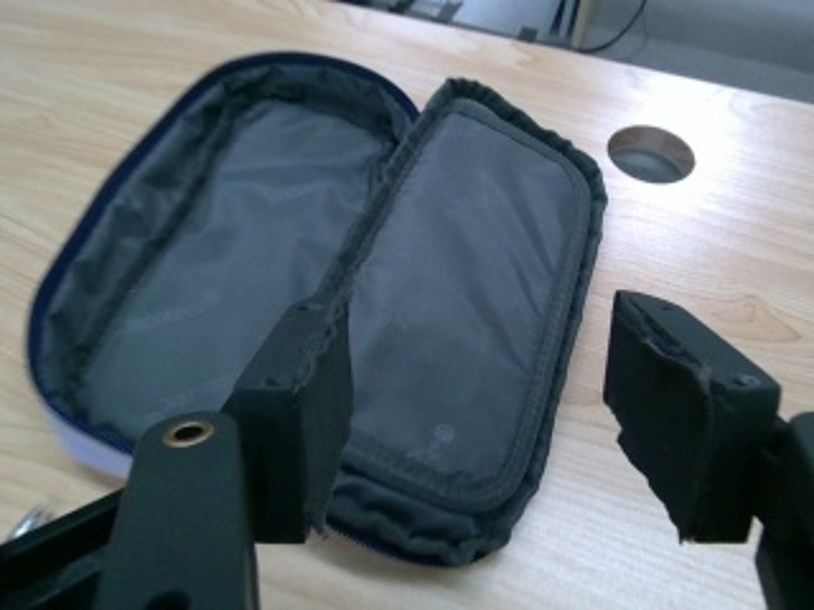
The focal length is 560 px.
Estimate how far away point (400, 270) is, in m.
0.22
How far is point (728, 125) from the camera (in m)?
0.33
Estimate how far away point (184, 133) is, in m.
0.28
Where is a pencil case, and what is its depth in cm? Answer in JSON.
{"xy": [293, 184], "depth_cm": 28.2}
